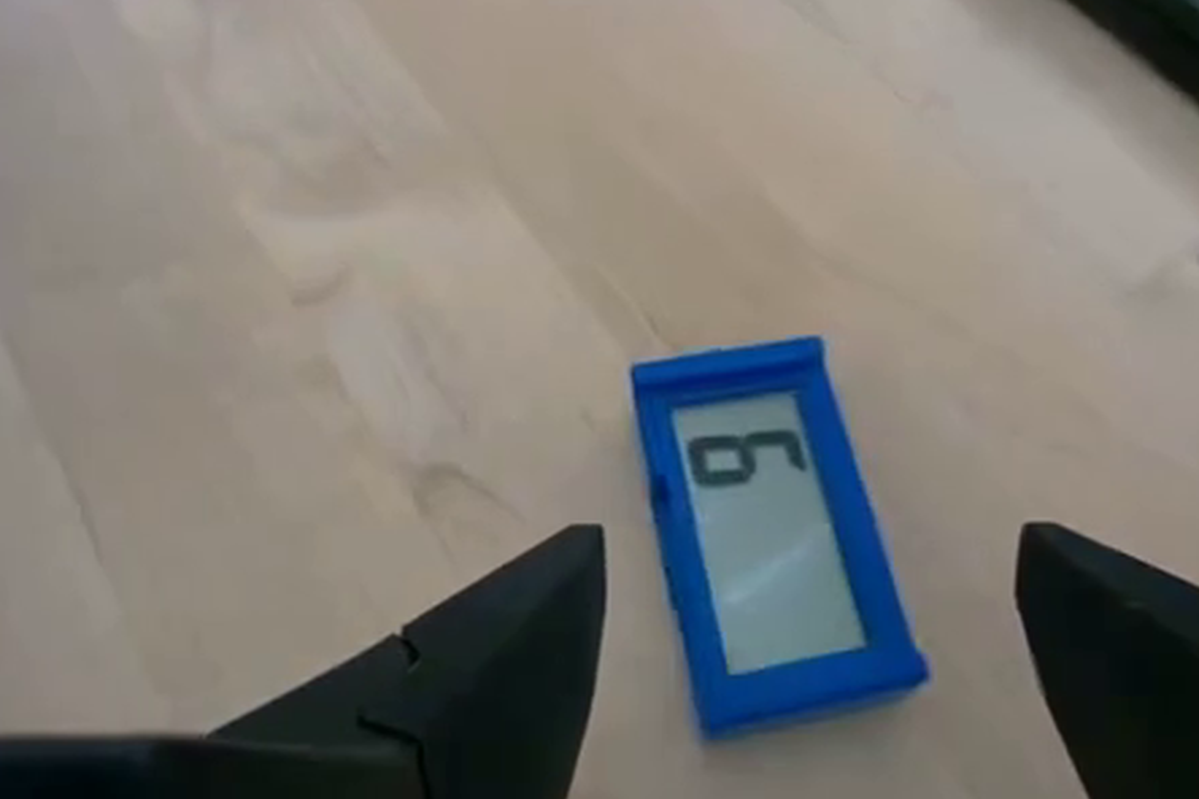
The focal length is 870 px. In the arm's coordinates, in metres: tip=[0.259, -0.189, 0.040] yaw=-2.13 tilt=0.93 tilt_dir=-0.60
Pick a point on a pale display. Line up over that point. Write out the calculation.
Pale display: at (776, 538)
Where the gripper would land: (779, 643)
Gap right in the picture ≈ 0.000 m
Gap up in the picture ≈ 0.017 m
Picture right, in the arm's axes = (cos(yaw), sin(yaw)) = (cos(-2.13), sin(-2.13)) = (-0.531, -0.848)
Picture up, in the arm's axes = (-sin(yaw), cos(yaw)) = (0.848, -0.531)
Move = gap right × picture right + gap up × picture up = 0.000 × (-0.531, -0.848) + 0.017 × (0.848, -0.531) = (0.014, -0.009) m
New position = tip + move = (0.259, -0.189) + (0.014, -0.009) = (0.273, -0.198) m
Length of the move = √(0.014² + (-0.009)²) = 0.017 m
Lined up already (within 0.02 m)? 0.017 < 0.02, so yes
